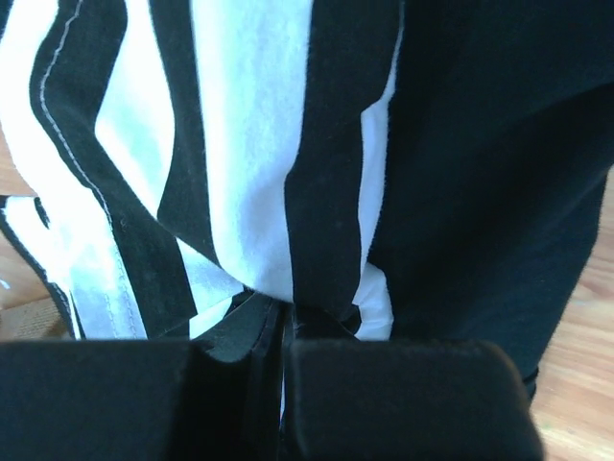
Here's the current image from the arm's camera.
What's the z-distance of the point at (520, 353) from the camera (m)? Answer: 0.148 metres
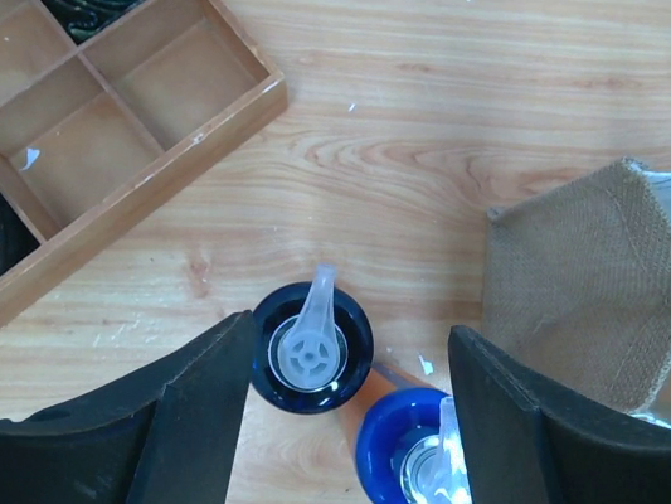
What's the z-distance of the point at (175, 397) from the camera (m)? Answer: 0.087 metres
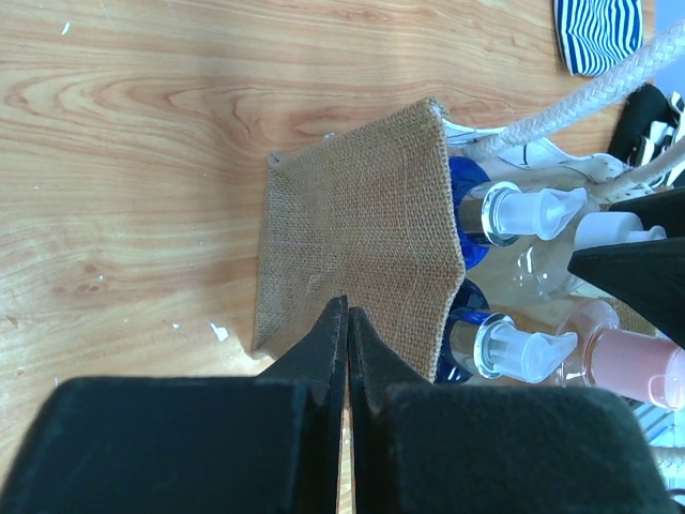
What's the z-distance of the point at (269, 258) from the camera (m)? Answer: 0.285 metres
